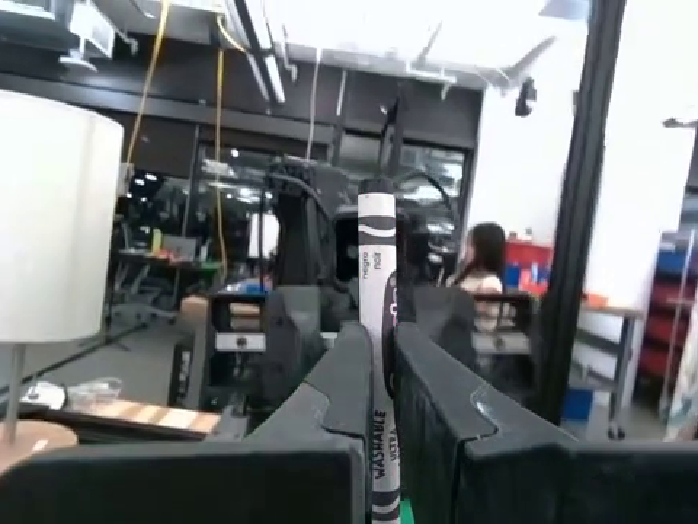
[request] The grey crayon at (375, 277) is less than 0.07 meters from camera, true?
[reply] No
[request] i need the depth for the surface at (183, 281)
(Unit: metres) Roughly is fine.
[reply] 3.6 meters
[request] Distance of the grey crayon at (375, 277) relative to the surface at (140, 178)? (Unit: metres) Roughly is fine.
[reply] 3.9 meters
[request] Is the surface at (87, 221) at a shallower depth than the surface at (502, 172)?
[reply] Yes
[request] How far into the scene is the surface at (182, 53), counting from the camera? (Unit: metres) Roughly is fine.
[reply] 3.6 meters
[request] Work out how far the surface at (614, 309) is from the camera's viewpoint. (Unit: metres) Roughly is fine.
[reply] 3.0 meters
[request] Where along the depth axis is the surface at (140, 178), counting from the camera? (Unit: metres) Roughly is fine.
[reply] 3.6 meters
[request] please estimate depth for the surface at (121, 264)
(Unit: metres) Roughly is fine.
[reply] 3.6 meters
